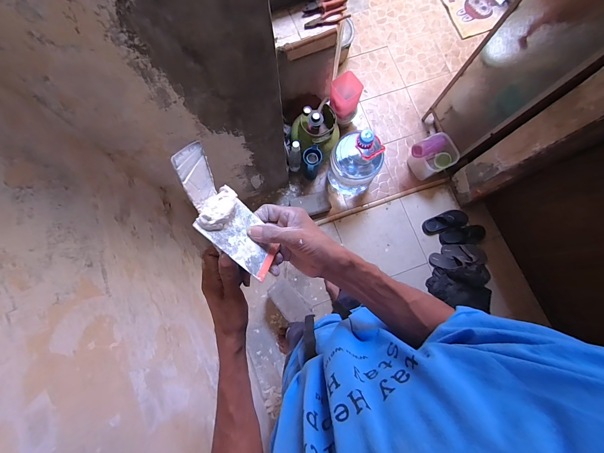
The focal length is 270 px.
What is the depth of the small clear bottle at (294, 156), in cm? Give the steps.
Edge pixels: (295, 140), (295, 172)
Physical size parallel to the image plane ≈ 16.4 cm
Size in pixels = 172 - 140 = 32 px
Depth = focal length × physical size / size in pixels = 270 × 16.4 / 32 = 138.4 cm
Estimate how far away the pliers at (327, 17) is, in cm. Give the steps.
Edge pixels: (304, 27), (346, 9)
Physical size parallel to the image plane ≈ 18.9 cm
Size in pixels = √((346 - 304)² + (27 - 9)²) = 46 px
Depth = focal length × physical size / size in pixels = 270 × 18.9 / 46 = 110.9 cm
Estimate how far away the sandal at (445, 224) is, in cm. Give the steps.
Edge pixels: (421, 228), (467, 215)
Physical size parallel to the image plane ≈ 25.6 cm
Size in pixels = √((467 - 421)² + (228 - 215)²) = 48 px
Depth = focal length × physical size / size in pixels = 270 × 25.6 / 48 = 144.0 cm
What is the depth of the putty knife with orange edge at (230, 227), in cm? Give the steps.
Edge pixels: (203, 202), (271, 265)
Physical size parallel to the image plane ≈ 11.3 cm
Size in pixels = √((271 - 203)² + (265 - 202)²) = 93 px
Depth = focal length × physical size / size in pixels = 270 × 11.3 / 93 = 32.8 cm
